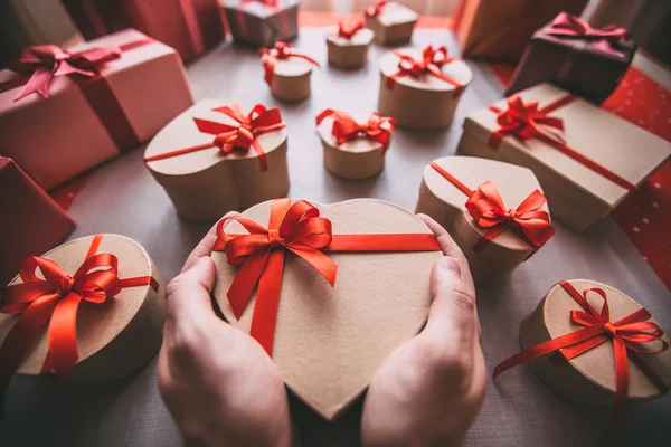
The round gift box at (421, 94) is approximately 11.7cm in width.
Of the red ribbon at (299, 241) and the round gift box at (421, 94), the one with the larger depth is the round gift box.
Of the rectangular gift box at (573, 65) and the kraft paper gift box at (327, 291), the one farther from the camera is the rectangular gift box.
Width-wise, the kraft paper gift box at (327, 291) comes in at 14.9cm.
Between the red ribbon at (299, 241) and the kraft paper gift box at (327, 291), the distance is 4.2cm.
